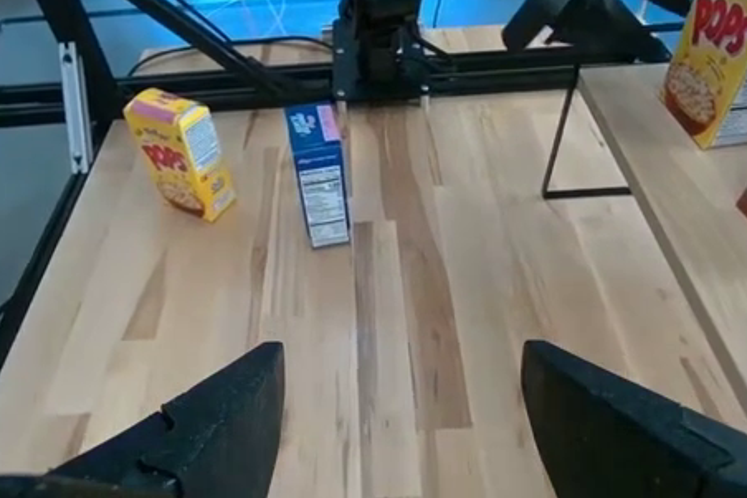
**robot gripper, avoid the blue cereal box @ [309, 118]: which vertical image direction?**
down

**Hey, how would you shift the yellow cereal box @ [171, 121] so it ends up where the blue cereal box @ [309, 118] is? Use the camera's left/right, up/down and forward/back.**
right 12.7 centimeters / up 0.0 centimeters / back 0.8 centimeters

